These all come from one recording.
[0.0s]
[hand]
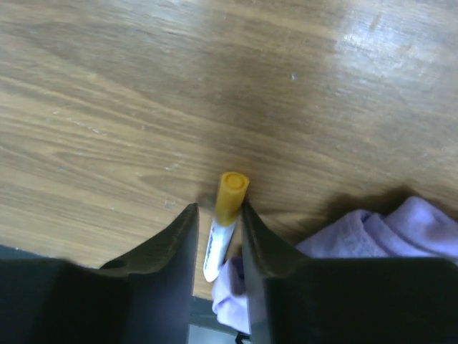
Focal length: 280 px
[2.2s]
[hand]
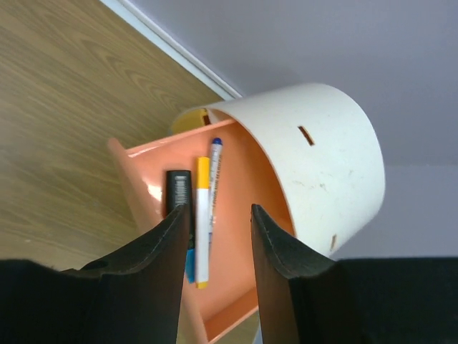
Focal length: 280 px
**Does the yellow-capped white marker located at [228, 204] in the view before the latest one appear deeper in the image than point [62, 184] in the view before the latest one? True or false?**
False

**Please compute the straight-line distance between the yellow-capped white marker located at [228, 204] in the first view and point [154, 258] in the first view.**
Looks like 2.3 inches.

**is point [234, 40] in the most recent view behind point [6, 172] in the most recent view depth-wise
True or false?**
True

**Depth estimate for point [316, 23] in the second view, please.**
Estimated at 12.9 inches.

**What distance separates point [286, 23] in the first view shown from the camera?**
It's about 3.0 inches away.

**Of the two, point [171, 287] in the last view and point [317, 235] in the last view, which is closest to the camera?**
It's point [171, 287] in the last view.

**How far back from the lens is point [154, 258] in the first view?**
The depth is 3.1 inches.

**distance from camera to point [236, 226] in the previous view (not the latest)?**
Estimated at 6.5 inches.

